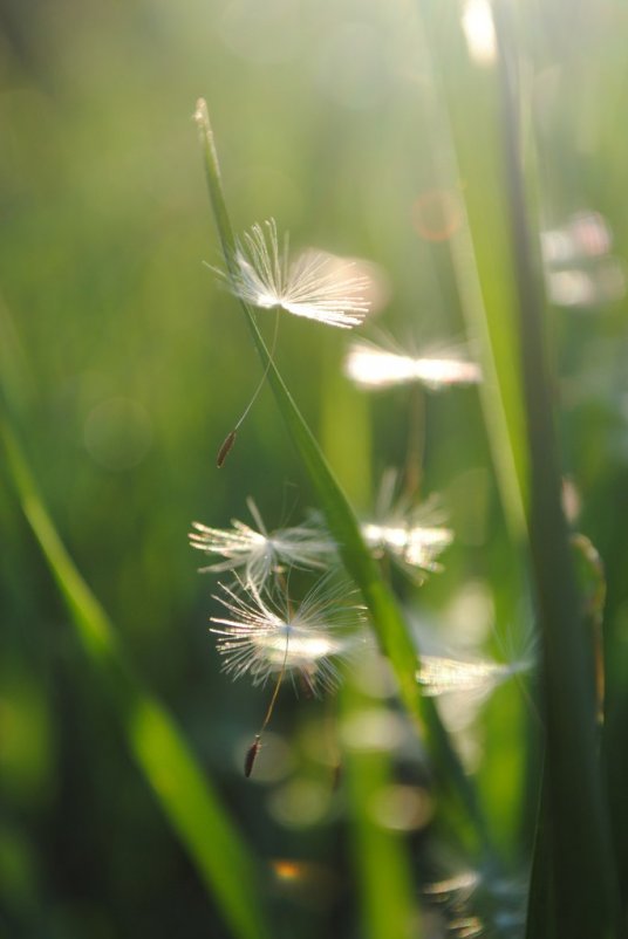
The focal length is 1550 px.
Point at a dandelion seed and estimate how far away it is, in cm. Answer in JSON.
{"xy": [297, 280], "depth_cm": 12.3}
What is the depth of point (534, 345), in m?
0.102
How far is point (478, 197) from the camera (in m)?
0.124
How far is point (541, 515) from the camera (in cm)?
10.4
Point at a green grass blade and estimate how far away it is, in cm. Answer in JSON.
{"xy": [348, 535], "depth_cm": 11.4}
